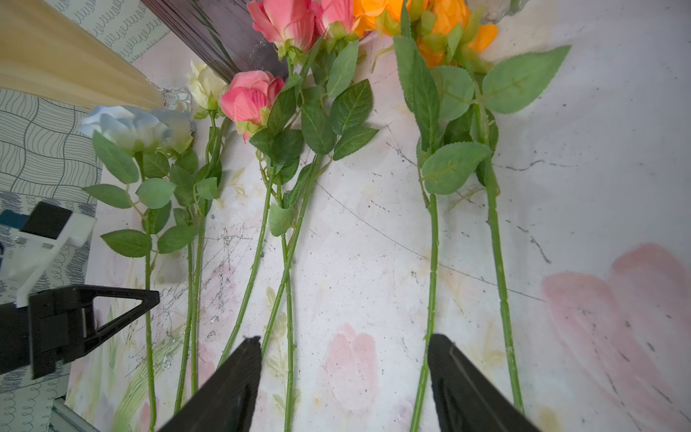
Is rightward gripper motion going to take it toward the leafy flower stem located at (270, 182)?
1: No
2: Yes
1
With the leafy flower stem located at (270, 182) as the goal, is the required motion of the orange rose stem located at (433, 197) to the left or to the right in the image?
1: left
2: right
1
